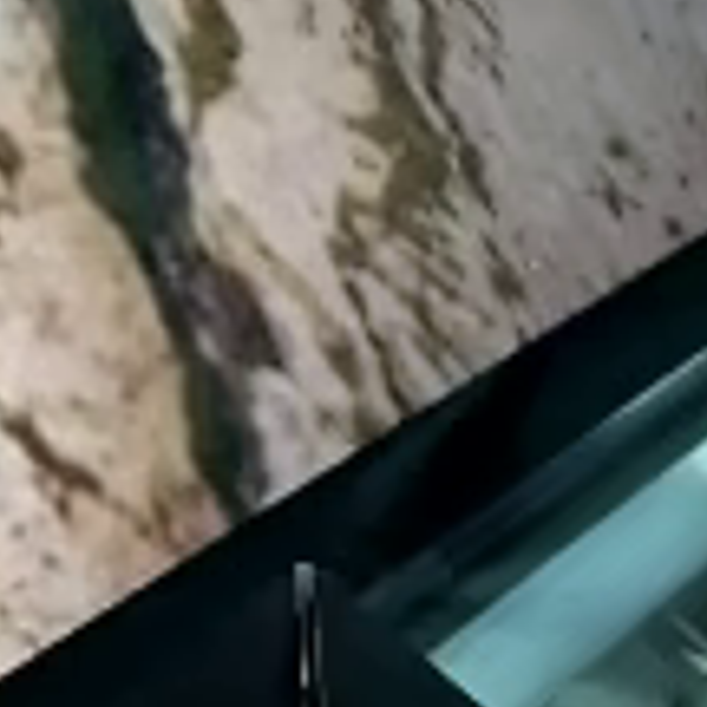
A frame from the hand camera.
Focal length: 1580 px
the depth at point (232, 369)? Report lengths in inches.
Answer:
18.0 in
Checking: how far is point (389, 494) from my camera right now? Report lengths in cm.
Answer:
50.5 cm
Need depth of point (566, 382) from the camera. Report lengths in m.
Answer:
0.559 m
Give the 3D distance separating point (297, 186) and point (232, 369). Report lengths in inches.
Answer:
2.4 in
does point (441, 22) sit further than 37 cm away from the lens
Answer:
yes
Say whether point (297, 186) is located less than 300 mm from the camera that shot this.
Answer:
no
